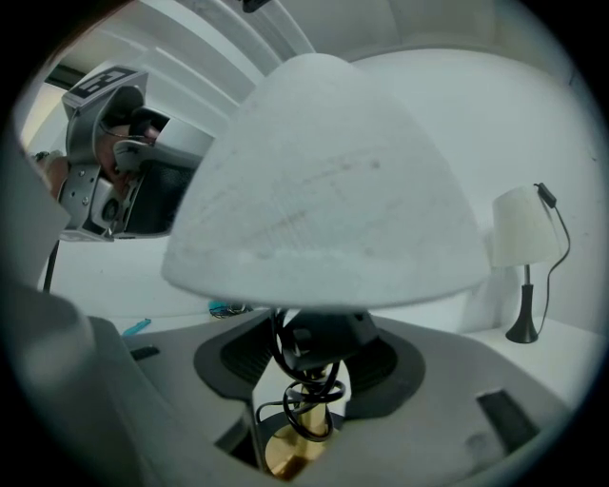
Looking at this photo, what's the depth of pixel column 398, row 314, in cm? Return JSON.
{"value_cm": 37.5}
